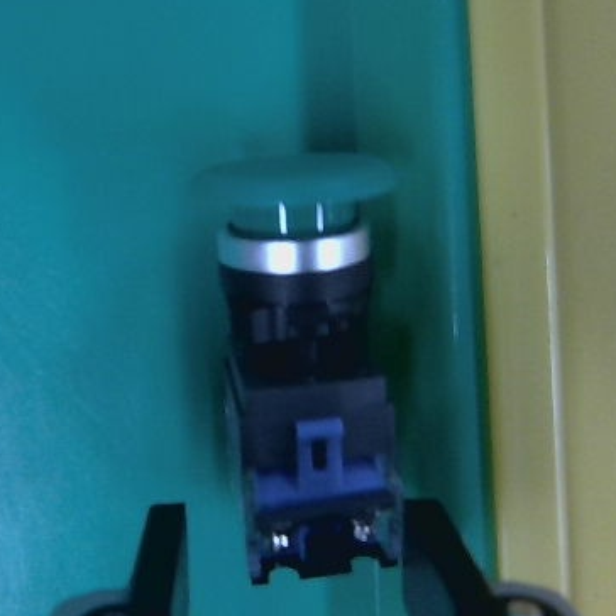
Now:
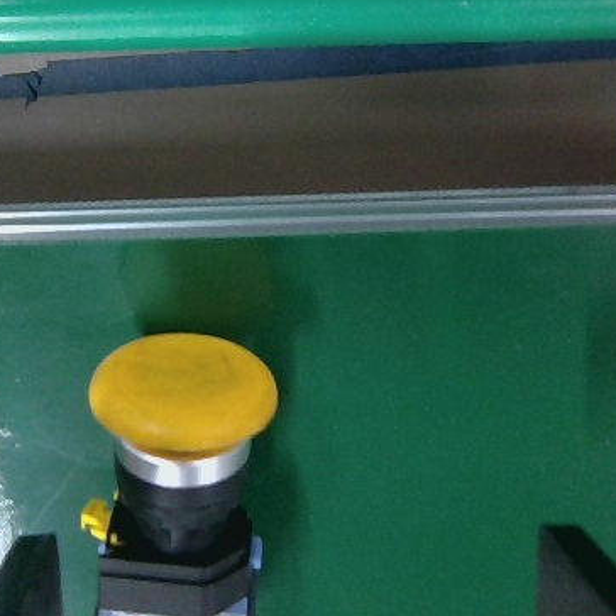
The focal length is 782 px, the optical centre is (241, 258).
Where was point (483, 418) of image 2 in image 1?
out of view
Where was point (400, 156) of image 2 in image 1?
out of view
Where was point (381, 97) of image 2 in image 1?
out of view
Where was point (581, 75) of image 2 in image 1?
out of view
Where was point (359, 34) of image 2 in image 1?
out of view
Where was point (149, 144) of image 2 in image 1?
out of view
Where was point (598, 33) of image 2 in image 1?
out of view
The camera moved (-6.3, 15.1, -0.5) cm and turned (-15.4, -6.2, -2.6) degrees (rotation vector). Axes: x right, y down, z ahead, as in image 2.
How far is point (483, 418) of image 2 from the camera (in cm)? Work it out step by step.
In image 1: out of view, so can't triangulate
Depth by eye ≈ 18.2 cm
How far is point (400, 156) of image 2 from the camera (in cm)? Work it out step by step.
In image 1: out of view, so can't triangulate
Depth by eye ≈ 23.3 cm
